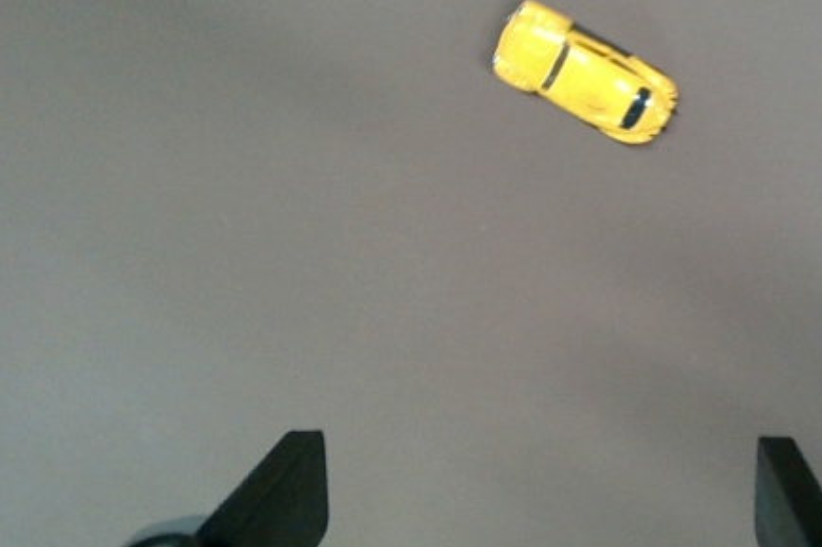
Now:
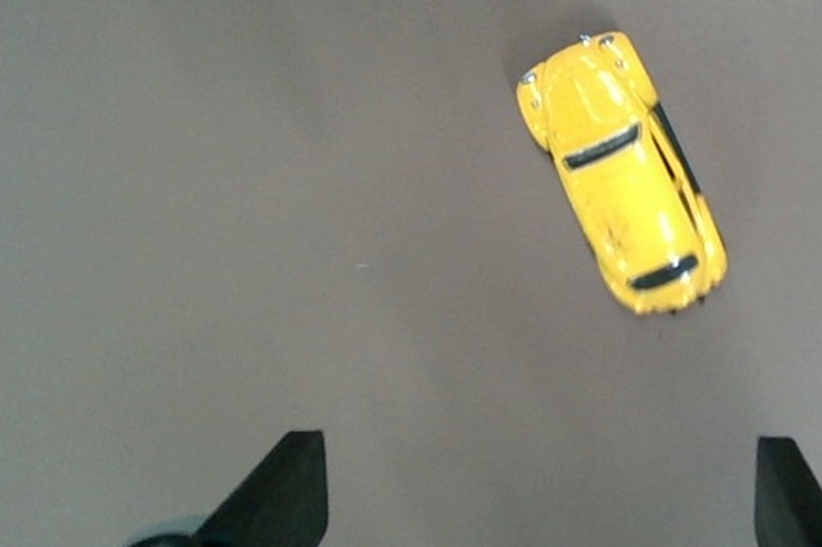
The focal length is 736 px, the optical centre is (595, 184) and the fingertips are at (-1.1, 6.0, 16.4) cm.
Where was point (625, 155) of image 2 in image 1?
[569, 61]
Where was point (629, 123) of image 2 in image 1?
[561, 44]
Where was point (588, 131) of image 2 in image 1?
[543, 63]
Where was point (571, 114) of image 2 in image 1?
[529, 62]
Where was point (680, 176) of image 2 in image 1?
[609, 52]
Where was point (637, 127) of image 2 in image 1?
[566, 43]
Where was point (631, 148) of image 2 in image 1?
[570, 55]
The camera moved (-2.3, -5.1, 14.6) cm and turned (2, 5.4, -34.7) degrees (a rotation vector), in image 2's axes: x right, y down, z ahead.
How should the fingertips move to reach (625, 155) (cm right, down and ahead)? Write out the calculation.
Same point in image 1: (569, 61)
Lens distortion: small
Corrected for the turn = (569, 61) rotated by (-2, -5.4, 34.7) degrees = (571, 72)
Shift in y = 72 − 155 = -83 px
Pixels from centre = 72 − 184 = -112 px
Depth = (focal length × move down − pixels from centre × move ahead) / shift = (736 × (-5.1) − (-112) × 14.6) / (-83) = (-3753.6 − (-1635.2)) / (-83) = -2118.4 / (-83) = 25.5 cm
Right of the camera = (x − centre x) × depth / focal length = (625 − 595) × 25.5 / 736 = 1.0 cm
Down from the camera = (y − centre y) × depth / focal length = (155 − 184) × 25.5 / 736 = -1.0 cm
Offset = (right, down, depth) − fingertips = (1.0, -1.0, 25.5) − (-1.1, 6.0, 16.4) = (2.1, -7.0, 9.1) cm
If I closed now, would that point be between the fingertips? no
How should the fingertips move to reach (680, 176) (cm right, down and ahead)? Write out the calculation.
Same point in image 1: (609, 52)
Lens distortion: small
Corrected for the turn = (609, 52) rotated by (-2, -5.4, 34.7) degrees = (609, 88)
Shift in y = 88 − 176 = -88 px
Pixels from centre = 88 − 184 = -96 px
Depth = (focal length × move down − pixels from centre × move ahead) / shift = (736 × (-5.1) − (-96) × 14.6) / (-88) = (-3753.6 − (-1401.6)) / (-88) = -2352 / (-88) = 26.7 cm
Right of the camera = (x − centre x) × depth / focal length = (680 − 595) × 26.7 / 736 = 3.1 cm
Down from the camera = (y − centre y) × depth / focal length = (176 − 184) × 26.7 / 736 = -0.3 cm
Offset = (right, down, depth) − fingertips = (3.1, -0.3, 26.7) − (-1.1, 6.0, 16.4) = (4.2, -6.3, 10.3) cm
If I closed now, would that point be between the fingertips? no
